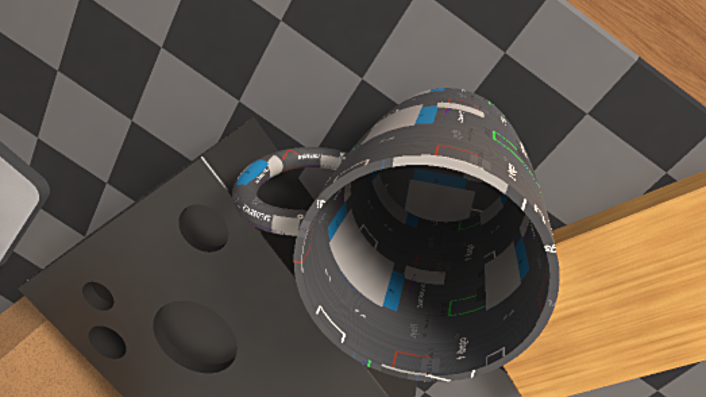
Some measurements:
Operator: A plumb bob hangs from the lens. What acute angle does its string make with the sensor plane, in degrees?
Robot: about 63 deg
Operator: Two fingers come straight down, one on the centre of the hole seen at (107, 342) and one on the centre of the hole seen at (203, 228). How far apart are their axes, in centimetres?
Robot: about 10.7 centimeters
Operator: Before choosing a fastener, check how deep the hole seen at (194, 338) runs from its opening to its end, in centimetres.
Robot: about 0.8 centimeters
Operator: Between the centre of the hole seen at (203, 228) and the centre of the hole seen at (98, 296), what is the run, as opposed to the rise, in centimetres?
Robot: about 8.4 centimeters
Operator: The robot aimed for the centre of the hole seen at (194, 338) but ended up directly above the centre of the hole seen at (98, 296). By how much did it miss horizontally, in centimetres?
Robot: about 5.7 centimeters
